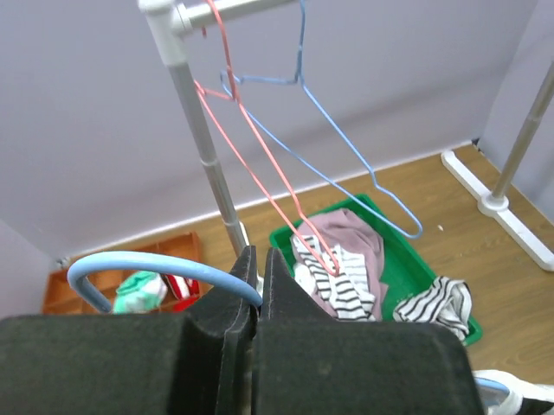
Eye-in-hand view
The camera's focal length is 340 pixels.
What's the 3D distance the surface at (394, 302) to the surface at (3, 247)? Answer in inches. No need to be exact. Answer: 32
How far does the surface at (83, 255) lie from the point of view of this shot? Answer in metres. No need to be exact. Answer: 0.87
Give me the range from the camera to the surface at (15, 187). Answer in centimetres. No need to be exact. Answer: 69
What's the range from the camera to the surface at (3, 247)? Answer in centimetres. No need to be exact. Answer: 72
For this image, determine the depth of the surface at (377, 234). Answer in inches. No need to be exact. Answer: 30
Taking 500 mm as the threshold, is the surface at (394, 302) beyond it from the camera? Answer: Yes.
